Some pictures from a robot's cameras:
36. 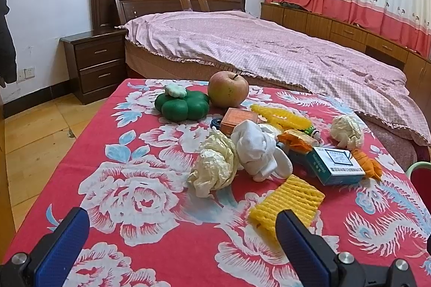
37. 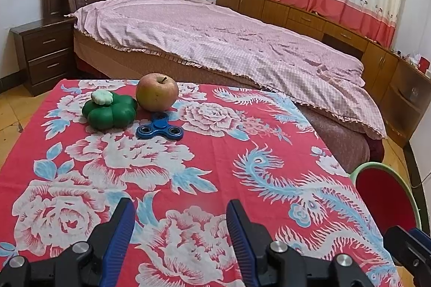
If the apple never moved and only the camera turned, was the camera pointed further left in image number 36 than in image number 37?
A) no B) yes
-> B
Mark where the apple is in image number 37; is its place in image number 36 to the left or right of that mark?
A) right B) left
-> A
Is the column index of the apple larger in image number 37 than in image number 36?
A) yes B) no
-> B
